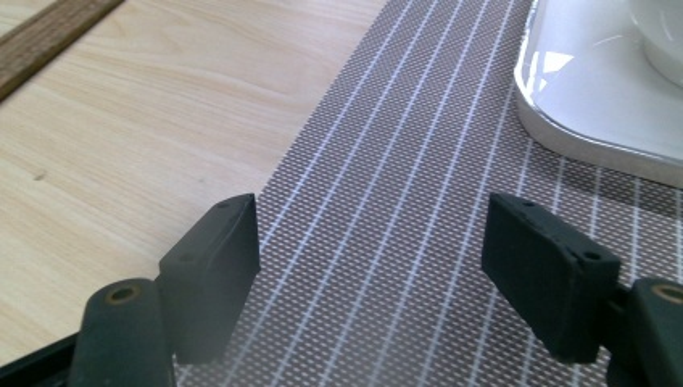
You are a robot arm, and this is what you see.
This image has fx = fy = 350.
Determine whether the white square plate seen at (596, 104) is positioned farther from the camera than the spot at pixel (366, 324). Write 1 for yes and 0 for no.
1
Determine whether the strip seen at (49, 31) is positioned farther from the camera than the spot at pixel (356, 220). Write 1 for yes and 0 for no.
1
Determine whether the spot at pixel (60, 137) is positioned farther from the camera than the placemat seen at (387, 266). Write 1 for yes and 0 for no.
1
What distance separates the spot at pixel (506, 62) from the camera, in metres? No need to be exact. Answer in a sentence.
The distance from the camera to the spot at pixel (506, 62) is 0.16 metres.
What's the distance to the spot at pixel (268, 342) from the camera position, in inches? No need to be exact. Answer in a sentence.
The estimated depth of the spot at pixel (268, 342) from the camera is 4 inches.
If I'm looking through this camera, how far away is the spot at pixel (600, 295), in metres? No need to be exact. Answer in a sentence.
Looking through the camera, the spot at pixel (600, 295) is about 0.06 metres away.
